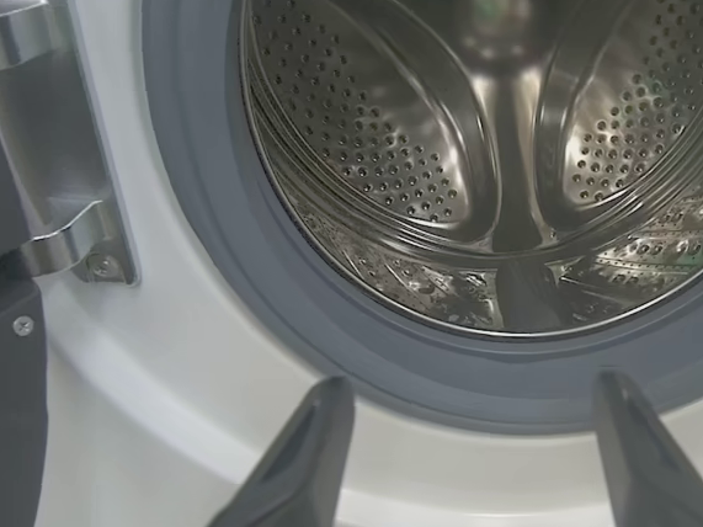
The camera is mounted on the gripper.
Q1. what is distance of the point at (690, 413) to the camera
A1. Roughly 30.9 cm.

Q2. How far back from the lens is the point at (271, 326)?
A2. Roughly 30.0 cm.

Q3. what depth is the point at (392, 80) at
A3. Roughly 55.9 cm.

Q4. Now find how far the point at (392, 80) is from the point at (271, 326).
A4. Roughly 33.2 cm.

